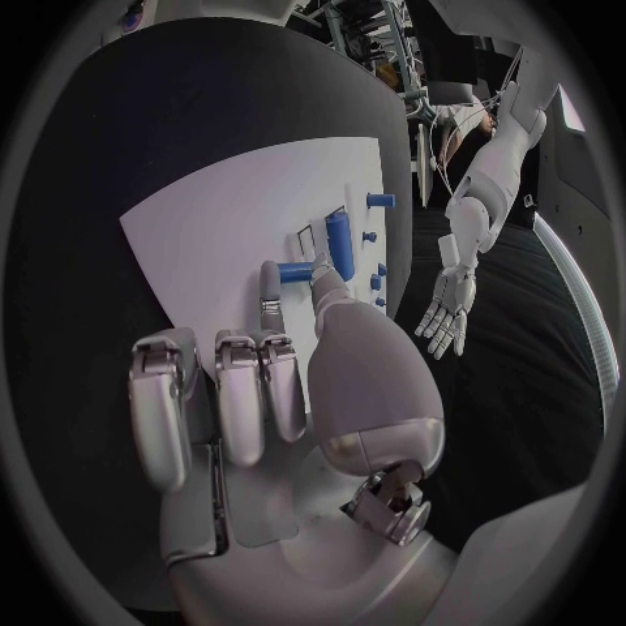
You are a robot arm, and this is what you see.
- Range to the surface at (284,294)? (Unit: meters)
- 0.173 meters
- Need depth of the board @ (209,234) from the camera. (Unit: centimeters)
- 10.9 centimeters
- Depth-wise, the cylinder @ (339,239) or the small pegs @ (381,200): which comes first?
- The cylinder
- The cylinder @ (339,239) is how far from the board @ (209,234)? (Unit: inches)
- 5.0 inches
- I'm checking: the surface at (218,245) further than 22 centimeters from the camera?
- No
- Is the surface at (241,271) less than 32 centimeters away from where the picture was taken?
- Yes
